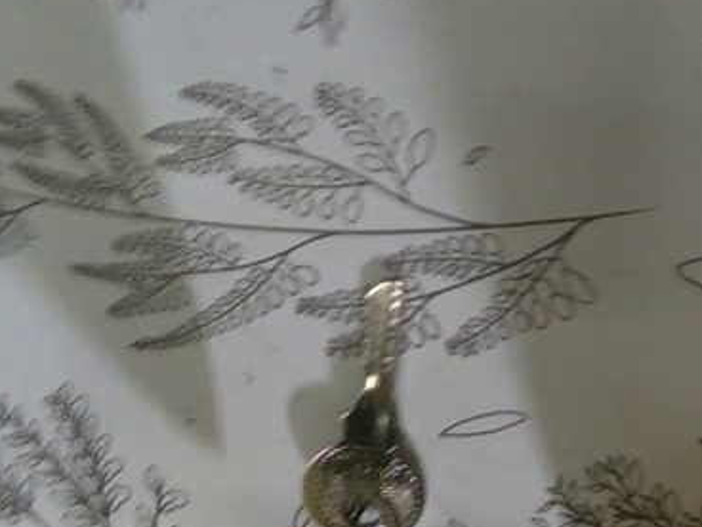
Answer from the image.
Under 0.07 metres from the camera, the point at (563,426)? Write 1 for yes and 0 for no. 0
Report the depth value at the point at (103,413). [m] 0.11
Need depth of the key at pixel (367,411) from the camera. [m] 0.10
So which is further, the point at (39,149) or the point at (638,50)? point at (39,149)
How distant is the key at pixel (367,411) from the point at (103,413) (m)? 0.04
